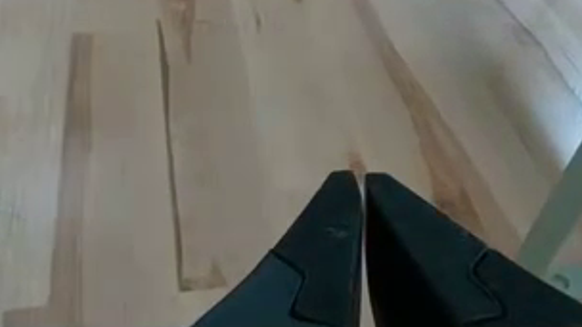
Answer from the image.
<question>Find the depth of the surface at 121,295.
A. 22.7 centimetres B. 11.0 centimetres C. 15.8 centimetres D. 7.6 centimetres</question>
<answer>A</answer>
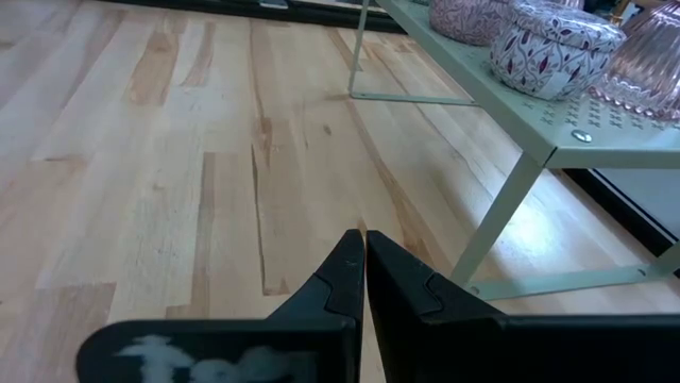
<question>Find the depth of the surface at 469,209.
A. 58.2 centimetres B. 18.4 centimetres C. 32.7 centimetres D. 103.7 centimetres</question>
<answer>C</answer>
